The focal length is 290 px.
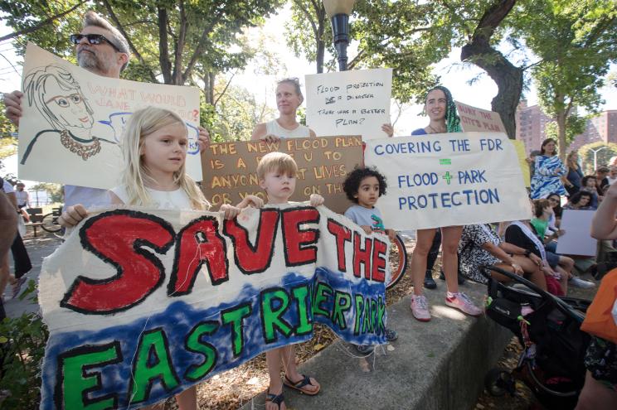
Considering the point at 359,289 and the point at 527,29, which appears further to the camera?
the point at 527,29

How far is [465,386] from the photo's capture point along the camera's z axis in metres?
2.22

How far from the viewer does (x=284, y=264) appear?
1.66 m

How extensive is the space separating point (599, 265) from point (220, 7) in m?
7.95

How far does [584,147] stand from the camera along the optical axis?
65.3 metres

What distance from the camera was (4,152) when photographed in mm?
22781

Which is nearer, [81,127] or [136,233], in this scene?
[136,233]

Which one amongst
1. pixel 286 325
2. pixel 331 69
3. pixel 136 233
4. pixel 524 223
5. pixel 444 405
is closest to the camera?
pixel 136 233

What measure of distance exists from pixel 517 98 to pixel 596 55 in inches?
57.5

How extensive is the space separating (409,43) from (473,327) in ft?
29.2

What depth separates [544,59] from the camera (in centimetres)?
660

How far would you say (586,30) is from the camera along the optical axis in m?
7.01

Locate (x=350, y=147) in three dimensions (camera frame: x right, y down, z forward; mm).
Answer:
(376, -514, 2627)

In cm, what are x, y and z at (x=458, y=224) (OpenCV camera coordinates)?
(136, 17, 265)

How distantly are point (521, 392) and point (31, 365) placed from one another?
3.43m

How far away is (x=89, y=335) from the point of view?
3.74 feet

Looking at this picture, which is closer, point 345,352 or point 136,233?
point 136,233

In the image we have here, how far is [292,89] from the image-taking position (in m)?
2.68

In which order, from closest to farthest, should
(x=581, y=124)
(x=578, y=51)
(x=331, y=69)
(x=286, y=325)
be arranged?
(x=286, y=325), (x=578, y=51), (x=331, y=69), (x=581, y=124)

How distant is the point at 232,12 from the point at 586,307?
7246 millimetres

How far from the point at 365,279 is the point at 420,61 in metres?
7.65

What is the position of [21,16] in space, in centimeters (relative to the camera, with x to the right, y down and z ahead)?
(-485, -319, 495)

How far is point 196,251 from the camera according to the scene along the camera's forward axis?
54.8 inches
